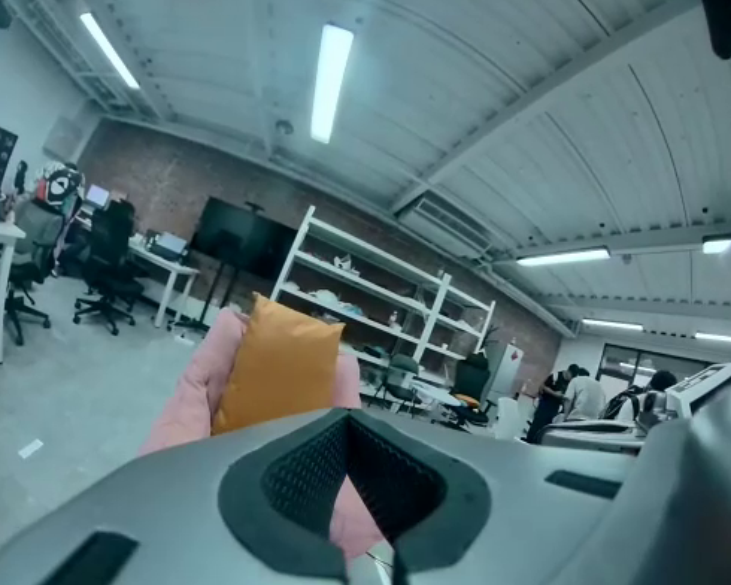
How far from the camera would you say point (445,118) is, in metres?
Around 1.70 metres.
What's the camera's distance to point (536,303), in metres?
Close to 4.09 metres.
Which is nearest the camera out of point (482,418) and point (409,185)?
Point (482,418) is the nearer one.
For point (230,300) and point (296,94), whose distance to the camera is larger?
Point (230,300) is the farther one.
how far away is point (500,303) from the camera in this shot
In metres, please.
That's 4.27 metres.
